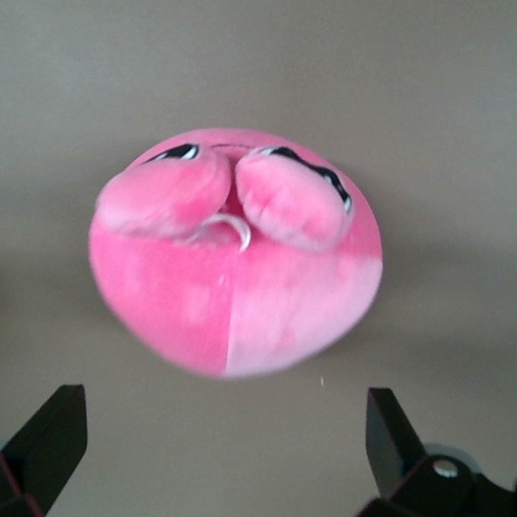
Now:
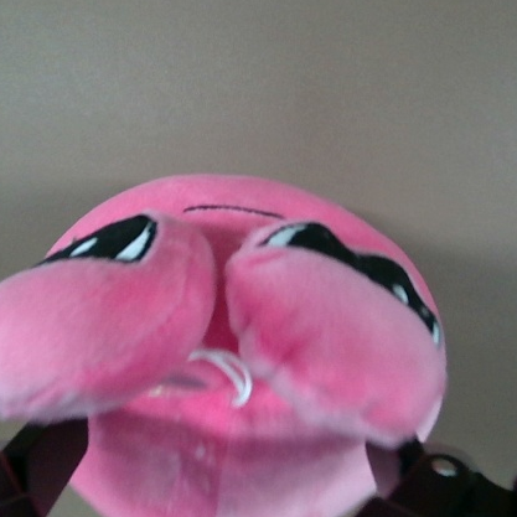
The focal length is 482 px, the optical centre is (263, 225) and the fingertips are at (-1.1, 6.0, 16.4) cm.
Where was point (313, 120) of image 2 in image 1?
[295, 94]
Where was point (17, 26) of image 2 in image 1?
[74, 26]
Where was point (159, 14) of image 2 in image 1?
[180, 15]
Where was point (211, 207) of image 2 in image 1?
[224, 145]
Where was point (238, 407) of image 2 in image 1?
[242, 251]
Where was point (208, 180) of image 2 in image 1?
[222, 131]
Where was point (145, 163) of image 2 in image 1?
[172, 127]
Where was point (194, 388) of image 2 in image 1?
[217, 244]
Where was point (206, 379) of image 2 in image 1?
[224, 237]
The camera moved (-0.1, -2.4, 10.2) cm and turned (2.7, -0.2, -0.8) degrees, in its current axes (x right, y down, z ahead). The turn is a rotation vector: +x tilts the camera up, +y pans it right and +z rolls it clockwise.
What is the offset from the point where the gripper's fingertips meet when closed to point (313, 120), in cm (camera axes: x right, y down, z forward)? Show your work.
In image 1: (295, 94)
Lens distortion: small
With the camera's turn undone = (295, 94) rotated by (-2.7, 0.2, 0.8) degrees = (298, 119)
Parallax in x = 298 - 313 = -15 px
Pixels from centre = 298 - 263 = 35 px
Depth = (focal length × move right - pixels from centre × move ahead) / parallax = (482 × (-0.1) - 35 × 10.2) / (-15) = (-48.2 - 357) / (-15) = -405.2 / (-15) = 27.0 cm
Right of the camera = (x - centre x) × depth / focal length = (313 - 263) × 27.0 / 482 = 2.8 cm
Down from the camera = (y - centre y) × depth / focal length = (120 - 225) × 27.0 / 482 = -5.9 cm
From the fingertips = (right, down, depth) - fingertips = (2.8, -5.9, 27.0) - (-1.1, 6.0, 16.4) = (3.9, -11.9, 10.6) cm
If I closed now, would that point be between the fingertips? no
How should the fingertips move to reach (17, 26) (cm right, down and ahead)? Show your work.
In image 1: (74, 26)
Lens distortion: small
With the camera's turn undone = (74, 26) rotated by (-2.7, 0.2, 0.8) degrees = (82, 50)
Parallax in x = 82 - 17 = 65 px
Pixels from centre = 82 - 263 = -181 px
Depth = (focal length × move right - pixels from centre × move ahead) / parallax = (482 × (-0.1) - (-181) × 10.2) / 65 = (-48.2 - (-1846.2)) / 65 = 1798 / 65 = 27.7 cm
Right of the camera ≈ -14.3 cm
Down from the camera ≈ -11.6 cm
From the fingertips = (right, down, depth) - fingertips = (-14.3, -11.6, 27.7) - (-1.1, 6.0, 16.4) = (-13.2, -17.6, 11.3) cm
If I closed now, would that point be between the fingertips? no
